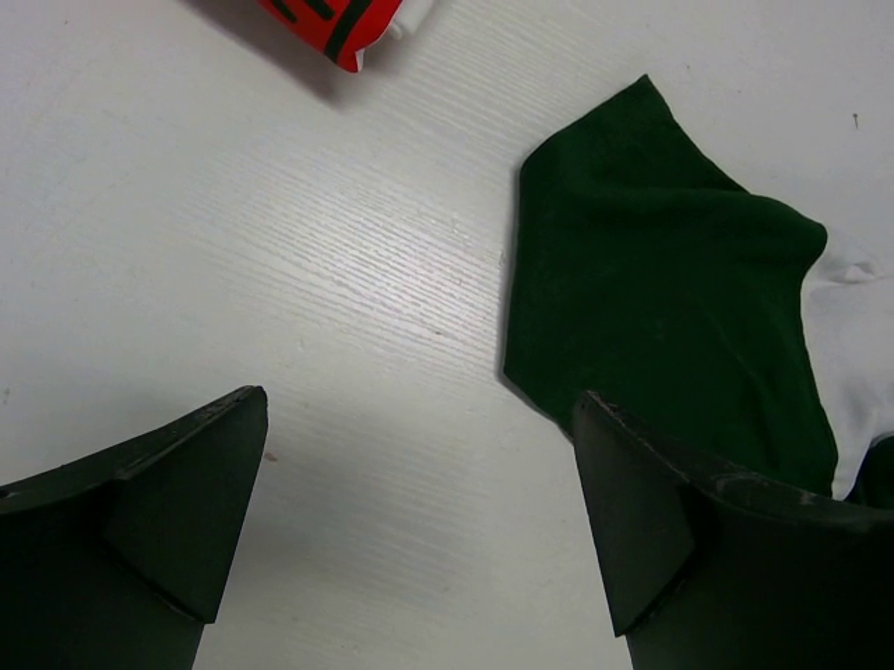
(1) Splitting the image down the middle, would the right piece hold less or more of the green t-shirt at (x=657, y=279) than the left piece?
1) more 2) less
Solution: 1
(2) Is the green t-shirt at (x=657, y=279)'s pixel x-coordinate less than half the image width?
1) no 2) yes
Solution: 1
